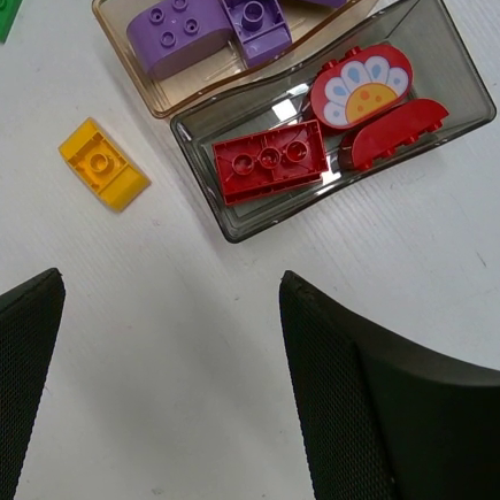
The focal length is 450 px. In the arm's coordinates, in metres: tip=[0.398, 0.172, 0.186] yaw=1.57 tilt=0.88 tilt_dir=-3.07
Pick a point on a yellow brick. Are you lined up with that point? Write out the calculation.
Yellow brick: pixel (90, 152)
Where the gripper would land, going straight down: (203, 252)
Gap right in the picture ≈ -0.078 m
Gap up in the picture ≈ 0.069 m
Picture right, in the arm's axes = (cos(yaw), sin(yaw)) = (cos(1.57), sin(1.57)) = (0.001, 1.000)
Picture up, in the arm's axes = (-sin(yaw), cos(yaw)) = (-1.000, 0.001)
Move = gap right * picture right + gap up * picture up = -0.078 * (0.001, 1.000) + 0.069 * (-1.000, 0.001) = (-0.069, -0.078) m
New position = tip + move = (0.398, 0.172) + (-0.069, -0.078) = (0.329, 0.094) m
Length of the move = sqrt((-0.069)^2 + (-0.078)^2) = 0.104 m
Lined up (within 0.02 m)? 0.104 >= 0.02, so no
